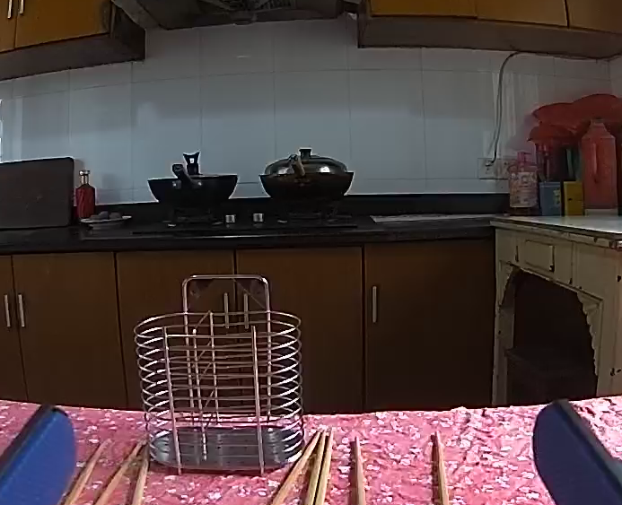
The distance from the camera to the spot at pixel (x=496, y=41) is 1.99 meters.
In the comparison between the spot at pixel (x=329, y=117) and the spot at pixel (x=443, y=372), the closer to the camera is the spot at pixel (x=443, y=372).
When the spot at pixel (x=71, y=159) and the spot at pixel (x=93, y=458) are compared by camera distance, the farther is the spot at pixel (x=71, y=159).
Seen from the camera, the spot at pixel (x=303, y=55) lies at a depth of 2.15 meters.
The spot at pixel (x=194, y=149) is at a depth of 2.18 meters.
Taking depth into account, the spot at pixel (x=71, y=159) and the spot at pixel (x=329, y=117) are 1.09 meters apart.
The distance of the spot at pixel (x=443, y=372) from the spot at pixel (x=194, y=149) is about 1.30 meters.
